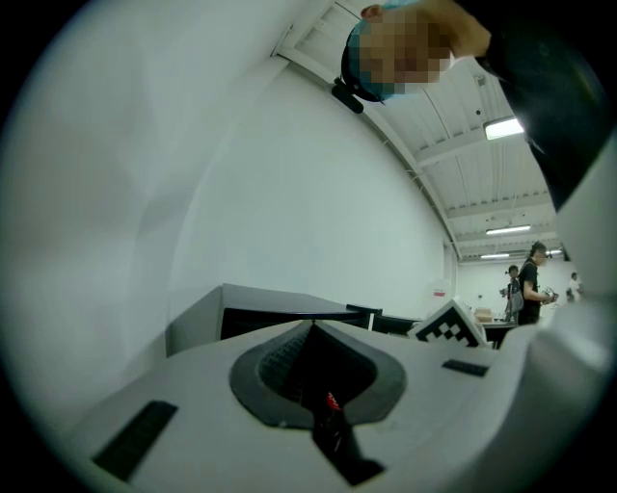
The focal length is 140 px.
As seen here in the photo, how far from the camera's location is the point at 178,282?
0.382 metres

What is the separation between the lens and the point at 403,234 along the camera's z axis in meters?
1.386

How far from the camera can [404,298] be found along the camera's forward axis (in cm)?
133.8

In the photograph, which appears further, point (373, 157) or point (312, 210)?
point (373, 157)

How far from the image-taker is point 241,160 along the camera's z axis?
53.9 centimetres

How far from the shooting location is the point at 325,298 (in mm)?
753

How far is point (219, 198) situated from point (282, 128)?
54.2 centimetres

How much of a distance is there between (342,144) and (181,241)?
1.137 m

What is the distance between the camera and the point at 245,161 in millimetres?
549

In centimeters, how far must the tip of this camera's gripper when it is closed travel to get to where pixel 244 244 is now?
50.2

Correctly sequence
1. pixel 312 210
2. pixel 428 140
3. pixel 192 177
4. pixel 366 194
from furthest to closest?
pixel 428 140, pixel 366 194, pixel 312 210, pixel 192 177

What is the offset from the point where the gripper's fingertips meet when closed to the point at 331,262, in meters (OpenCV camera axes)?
(0.110, 0.039, 0.682)

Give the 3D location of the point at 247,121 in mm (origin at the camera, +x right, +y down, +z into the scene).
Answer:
(-306, -609, 552)

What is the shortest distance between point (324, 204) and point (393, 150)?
159.5 centimetres

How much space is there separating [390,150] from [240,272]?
6.703 ft

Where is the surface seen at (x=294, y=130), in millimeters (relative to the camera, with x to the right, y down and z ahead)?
(-88, -669, 710)

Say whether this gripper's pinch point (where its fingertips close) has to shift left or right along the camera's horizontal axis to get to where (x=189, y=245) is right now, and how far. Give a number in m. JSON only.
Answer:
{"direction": "left", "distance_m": 0.420}

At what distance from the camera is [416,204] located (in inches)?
68.79

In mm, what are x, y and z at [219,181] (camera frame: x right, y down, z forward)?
(-351, -250, 485)

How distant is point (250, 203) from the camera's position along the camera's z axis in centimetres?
55.7

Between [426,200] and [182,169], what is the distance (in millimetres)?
3093

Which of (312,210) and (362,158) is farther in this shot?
(362,158)

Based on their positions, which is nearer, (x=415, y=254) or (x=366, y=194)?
(x=366, y=194)

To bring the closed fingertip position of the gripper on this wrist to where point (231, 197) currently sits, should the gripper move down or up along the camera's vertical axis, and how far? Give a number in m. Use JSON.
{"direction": "up", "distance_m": 0.241}

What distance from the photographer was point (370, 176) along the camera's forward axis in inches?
43.61

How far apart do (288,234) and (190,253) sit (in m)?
0.400

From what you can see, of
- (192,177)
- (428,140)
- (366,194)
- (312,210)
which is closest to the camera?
(192,177)
